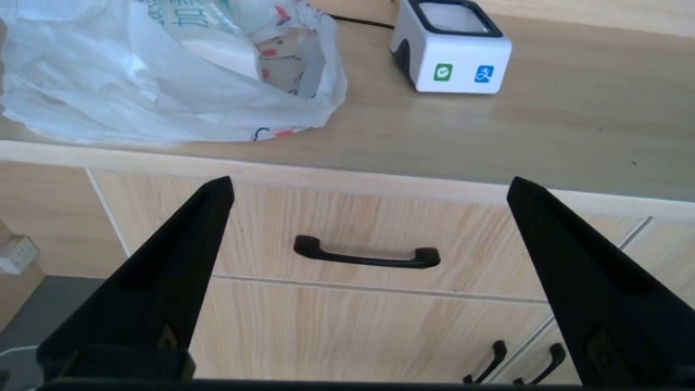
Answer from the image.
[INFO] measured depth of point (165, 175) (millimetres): 237
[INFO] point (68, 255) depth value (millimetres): 1049
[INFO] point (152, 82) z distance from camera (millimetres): 222
